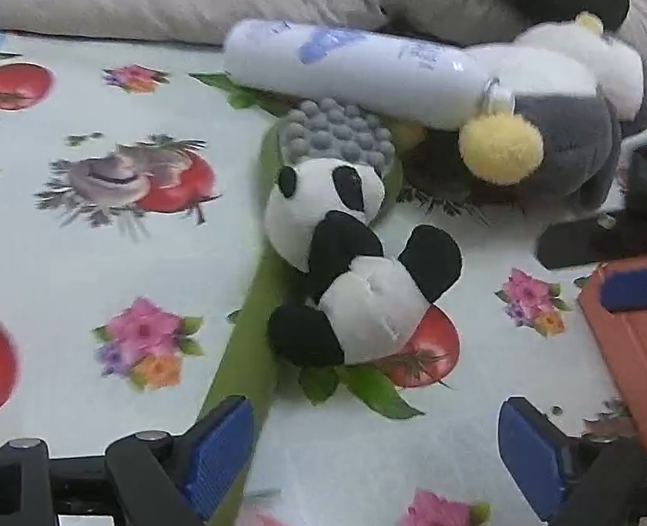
Measure how far the panda plush seen at [353, 268] and the spot at [427, 55] are from each other. Answer in cm.
17.6 centimetres

Range to the spot at [427, 55]? Answer in cm.
36.5 centimetres

The spot at [445, 448] vs the spot at [583, 283], which is nearer the lens?
the spot at [445, 448]

Quick check: how far is the spot at [247, 256] from the spot at [583, 283]? Answer in cm.
24.4 centimetres

Does the spot at [247, 256] appear deeper in the image than the panda plush seen at [353, 268]?
yes

